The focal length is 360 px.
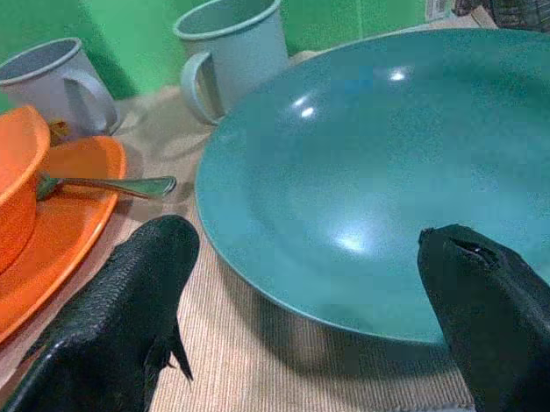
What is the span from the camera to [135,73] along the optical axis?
14.13 inches

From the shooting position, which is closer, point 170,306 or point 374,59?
point 170,306

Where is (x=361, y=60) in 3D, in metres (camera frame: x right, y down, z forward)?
(0.062, -0.103, 0.253)

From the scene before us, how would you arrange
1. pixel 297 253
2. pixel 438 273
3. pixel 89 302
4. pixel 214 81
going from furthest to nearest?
pixel 214 81
pixel 297 253
pixel 438 273
pixel 89 302

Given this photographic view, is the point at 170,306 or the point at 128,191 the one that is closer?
the point at 170,306

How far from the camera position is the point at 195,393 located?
14.8 cm

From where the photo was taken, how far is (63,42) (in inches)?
12.56

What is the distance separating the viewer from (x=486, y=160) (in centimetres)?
18.9

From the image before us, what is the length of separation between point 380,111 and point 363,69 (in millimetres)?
37

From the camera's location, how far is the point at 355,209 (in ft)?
0.624

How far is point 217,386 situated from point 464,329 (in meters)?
0.107

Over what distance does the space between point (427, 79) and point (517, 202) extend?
0.112m

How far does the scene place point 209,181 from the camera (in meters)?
0.197

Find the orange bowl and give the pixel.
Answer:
(9, 180)

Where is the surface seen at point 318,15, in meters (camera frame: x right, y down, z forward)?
(0.040, -0.173, 0.323)

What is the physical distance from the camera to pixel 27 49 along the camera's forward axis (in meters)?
0.336

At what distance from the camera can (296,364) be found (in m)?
0.146

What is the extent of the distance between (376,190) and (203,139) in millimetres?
145
